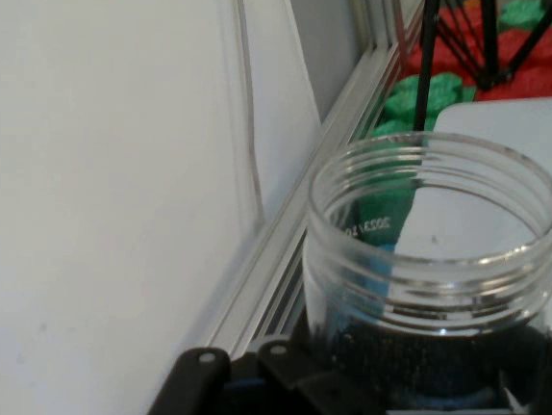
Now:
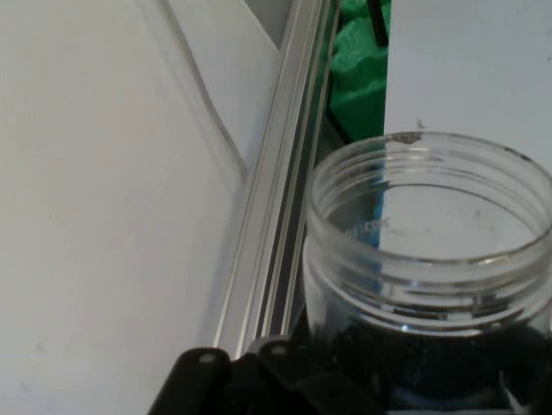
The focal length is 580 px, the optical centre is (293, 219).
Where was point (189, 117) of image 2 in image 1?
[231, 158]
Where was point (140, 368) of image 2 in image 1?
[116, 373]
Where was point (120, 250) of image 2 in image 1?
[137, 259]
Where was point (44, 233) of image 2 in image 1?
[83, 225]
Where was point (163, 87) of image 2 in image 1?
[220, 125]
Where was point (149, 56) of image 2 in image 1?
[218, 94]
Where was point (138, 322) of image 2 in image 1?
[129, 329]
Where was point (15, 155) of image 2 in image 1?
[85, 148]
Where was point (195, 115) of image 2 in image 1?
[236, 157]
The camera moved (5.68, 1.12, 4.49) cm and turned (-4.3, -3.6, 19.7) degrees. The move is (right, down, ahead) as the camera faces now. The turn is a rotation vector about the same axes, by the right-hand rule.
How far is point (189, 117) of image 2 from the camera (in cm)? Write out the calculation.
Same point in image 1: (231, 158)
Lens distortion: small
With the camera's turn undone = (231, 158) rotated by (4.3, 3.6, -19.7) degrees = (242, 133)
Parallax in x = 242 − 189 = 53 px
Pixels from centre = 242 − 293 = -51 px
Depth = (focal length × move right − pixels from centre × move ahead) ÷ parallax = (580 × 5.68 − (-51) × 4.49) ÷ 53 = (3294.4 − (-228.99)) ÷ 53 = 3523.39 ÷ 53 = 66.5 cm
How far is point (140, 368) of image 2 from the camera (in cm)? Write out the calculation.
Same point in image 1: (116, 373)
Lens distortion: small
With the camera's turn undone = (116, 373) rotated by (4.3, 3.6, -19.7) degrees = (210, 369)
Parallax in x = 210 − 140 = 70 px
Pixels from centre = 210 − 293 = -83 px
Depth = (focal length × move right − pixels from centre × move ahead) ÷ parallax = (580 × 5.68 − (-83) × 4.49) ÷ 70 = (3294.4 − (-372.67)) ÷ 70 = 3667.07 ÷ 70 = 52.4 cm
